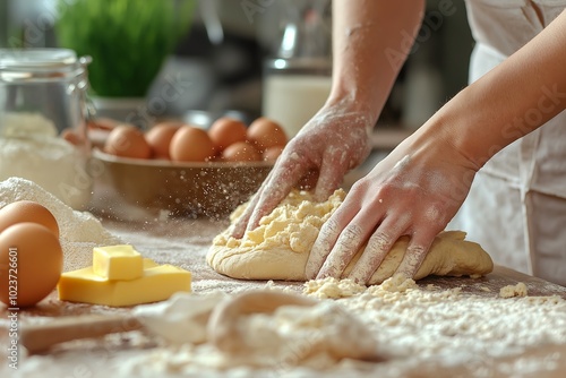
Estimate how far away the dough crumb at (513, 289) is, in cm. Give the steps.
Edge pixels: (499, 291), (527, 288)
Physical size ≈ 4.6 cm
Apparent size = √((527 − 499)² + (291 − 288)²) = 28 px
Focal length ≈ 830 px
Distance from the camera = focal length × physical size ÷ apparent size = 830 × 4.6 ÷ 28 = 136.4 cm
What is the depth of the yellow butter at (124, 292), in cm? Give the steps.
Edge pixels: (57, 288), (191, 283)
Physical size ≈ 20.2 cm
Apparent size = √((191 − 57)² + (288 − 283)²) = 134 px
Distance from the camera = focal length × physical size ÷ apparent size = 830 × 20.2 ÷ 134 = 125.1 cm
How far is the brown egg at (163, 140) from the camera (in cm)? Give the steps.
Edge pixels: (166, 122), (166, 159)
Physical size ≈ 10.0 cm
Apparent size = 159 − 122 = 37 px
Distance from the camera = focal length × physical size ÷ apparent size = 830 × 10.0 ÷ 37 = 224.3 cm
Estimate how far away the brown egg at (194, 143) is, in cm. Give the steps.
Edge pixels: (168, 148), (214, 148)
Physical size ≈ 11.5 cm
Apparent size = 214 − 168 = 46 px
Distance from the camera = focal length × physical size ÷ apparent size = 830 × 11.5 ÷ 46 = 207.5 cm
